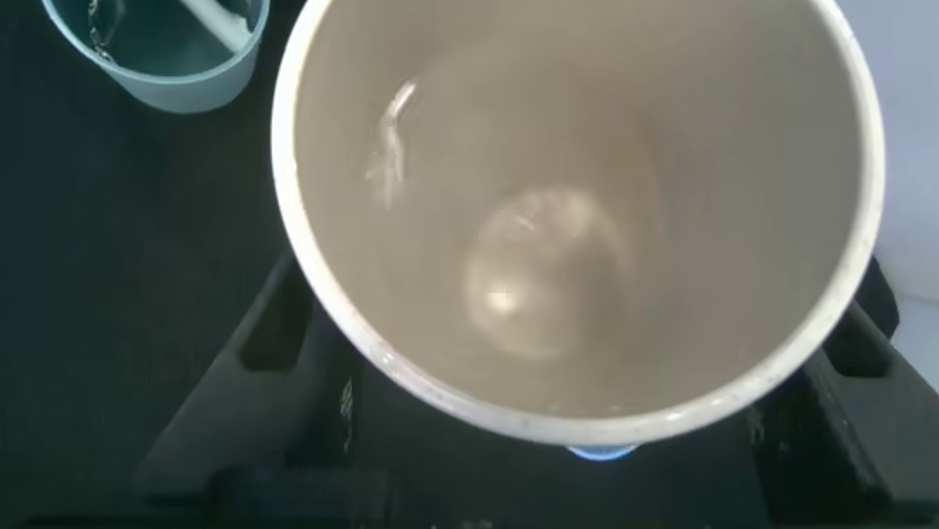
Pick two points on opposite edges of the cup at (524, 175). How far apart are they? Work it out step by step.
Physical size: about 8.0 cm
Edge pixels: (276, 175), (880, 175)
Size in the image = 880 - 276 = 604 px
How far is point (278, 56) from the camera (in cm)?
30.8
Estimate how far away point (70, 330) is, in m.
0.269
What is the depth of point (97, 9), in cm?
23.9
